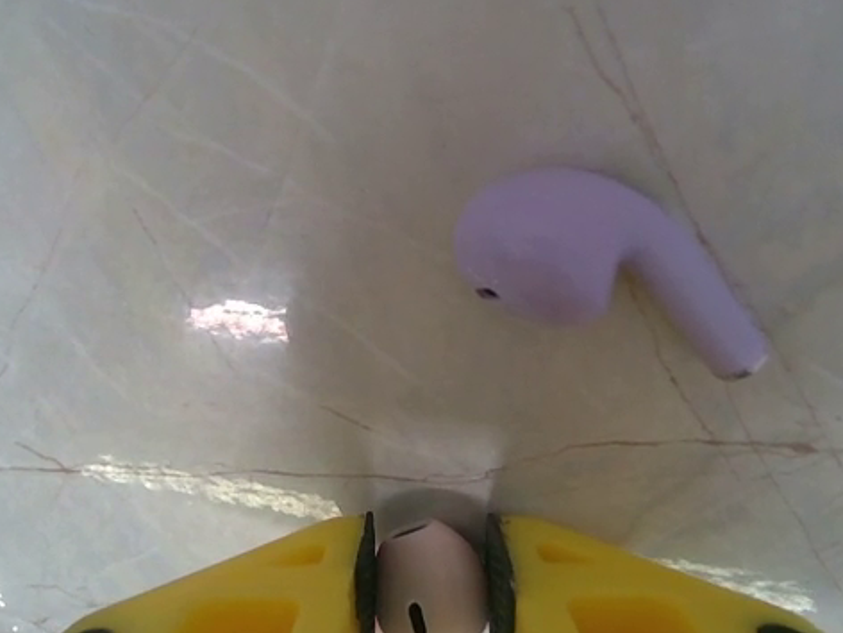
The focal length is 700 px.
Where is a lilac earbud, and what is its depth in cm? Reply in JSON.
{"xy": [590, 261], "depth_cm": 6.2}
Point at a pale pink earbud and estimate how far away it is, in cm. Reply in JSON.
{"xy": [429, 587], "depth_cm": 8.5}
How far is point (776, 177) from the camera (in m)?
0.065
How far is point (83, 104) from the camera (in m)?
0.073
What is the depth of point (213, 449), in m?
0.093
